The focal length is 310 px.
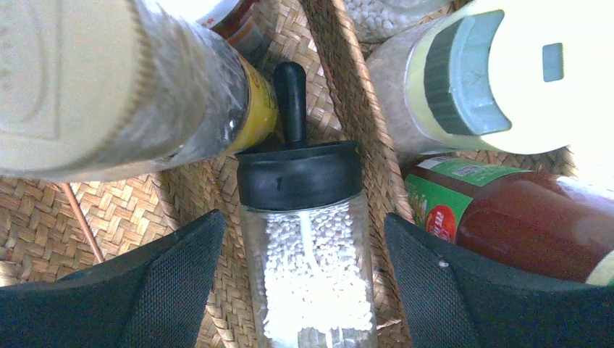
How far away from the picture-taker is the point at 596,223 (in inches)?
3.13

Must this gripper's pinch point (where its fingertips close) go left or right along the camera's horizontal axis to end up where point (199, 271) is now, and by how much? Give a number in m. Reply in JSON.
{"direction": "left", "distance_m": 0.036}

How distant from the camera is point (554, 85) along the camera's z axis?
3.29 inches

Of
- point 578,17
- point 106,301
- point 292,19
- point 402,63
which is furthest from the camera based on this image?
point 292,19

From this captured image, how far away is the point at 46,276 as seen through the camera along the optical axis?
0.156 metres

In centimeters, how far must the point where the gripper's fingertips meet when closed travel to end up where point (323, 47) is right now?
9.1

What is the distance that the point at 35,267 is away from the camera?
15.0cm

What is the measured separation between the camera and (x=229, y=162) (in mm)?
186

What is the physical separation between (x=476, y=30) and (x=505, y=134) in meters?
0.030

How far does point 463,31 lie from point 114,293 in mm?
106

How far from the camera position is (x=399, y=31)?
0.166 meters

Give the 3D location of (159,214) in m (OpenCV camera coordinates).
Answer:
(-0.089, 0.022, 0.184)

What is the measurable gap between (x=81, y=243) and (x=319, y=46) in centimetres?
17.9

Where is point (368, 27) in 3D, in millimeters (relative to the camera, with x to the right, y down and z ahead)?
(32, -81, 167)

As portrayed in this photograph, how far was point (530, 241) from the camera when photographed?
0.090 meters

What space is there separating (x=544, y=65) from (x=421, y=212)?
0.274 feet

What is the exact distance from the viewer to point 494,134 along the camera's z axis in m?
0.088

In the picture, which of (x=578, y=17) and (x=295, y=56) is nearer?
(x=578, y=17)

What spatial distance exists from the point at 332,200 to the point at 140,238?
126 mm

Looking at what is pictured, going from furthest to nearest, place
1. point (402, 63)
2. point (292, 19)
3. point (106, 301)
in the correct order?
point (292, 19), point (402, 63), point (106, 301)

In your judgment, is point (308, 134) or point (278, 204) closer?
point (278, 204)

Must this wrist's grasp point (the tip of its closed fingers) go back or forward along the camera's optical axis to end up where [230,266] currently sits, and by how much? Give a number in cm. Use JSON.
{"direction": "forward", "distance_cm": 2.6}

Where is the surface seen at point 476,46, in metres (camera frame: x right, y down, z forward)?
(0.046, -0.036, 0.085)

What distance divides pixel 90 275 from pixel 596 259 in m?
0.119

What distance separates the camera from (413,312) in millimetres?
100

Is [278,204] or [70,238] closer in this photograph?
[278,204]

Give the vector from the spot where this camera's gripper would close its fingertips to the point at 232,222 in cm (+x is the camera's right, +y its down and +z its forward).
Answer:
(-4.5, 0.9, 4.1)
